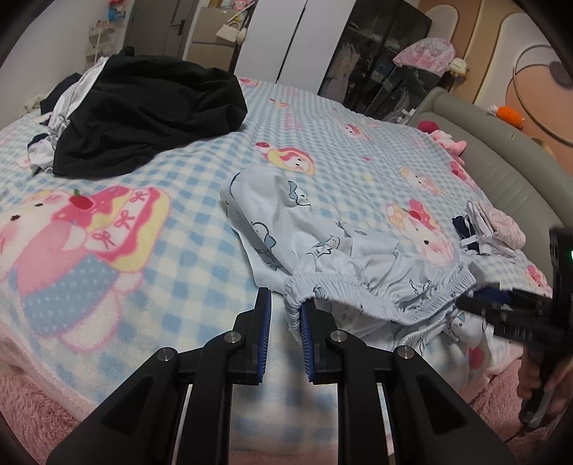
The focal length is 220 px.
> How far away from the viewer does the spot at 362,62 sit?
147.0 centimeters.
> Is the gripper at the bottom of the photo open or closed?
The gripper is open, with a gap between its black fingers.
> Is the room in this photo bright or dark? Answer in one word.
Bright
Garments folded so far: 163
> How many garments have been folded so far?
So far, 163 garments have been folded.
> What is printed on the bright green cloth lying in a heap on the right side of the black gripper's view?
The heaped cloth is not bright green; it is a pale whitish grey with dark line drawings on it.
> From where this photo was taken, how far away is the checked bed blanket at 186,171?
About 25.2 centimeters from the camera.
